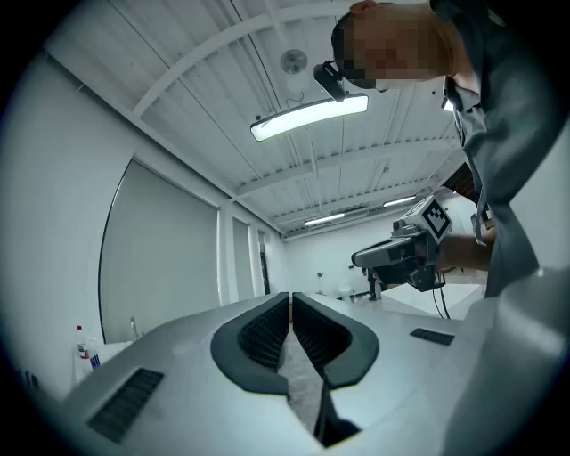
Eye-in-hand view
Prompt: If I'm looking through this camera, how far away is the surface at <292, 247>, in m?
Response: The camera is 4.381 meters from the surface at <292, 247>.

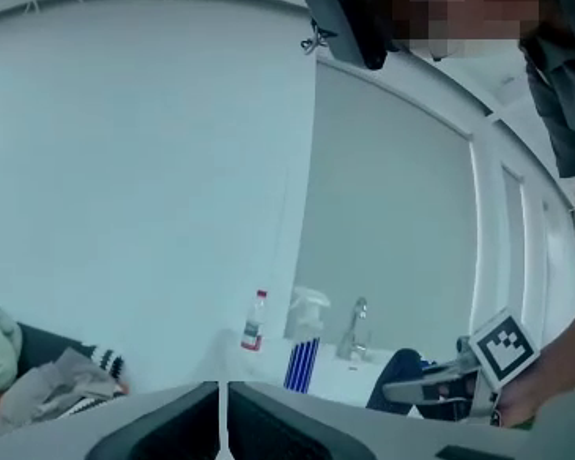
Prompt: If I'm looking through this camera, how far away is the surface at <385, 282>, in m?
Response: The camera is 1.341 meters from the surface at <385, 282>.

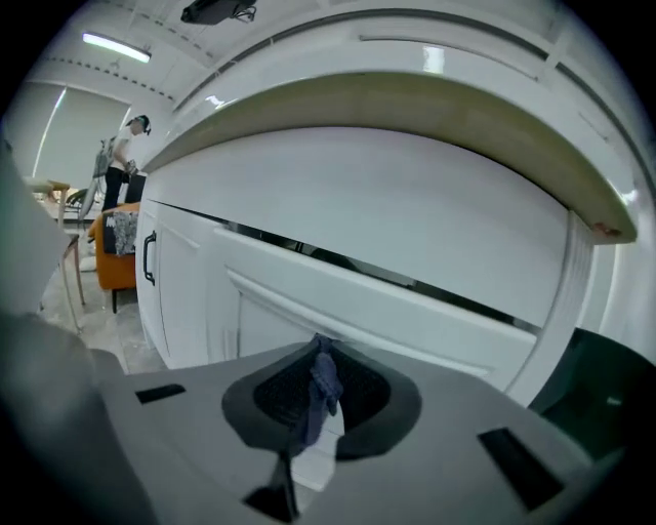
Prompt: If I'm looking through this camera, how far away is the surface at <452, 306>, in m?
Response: The camera is 0.072 meters from the surface at <452, 306>.

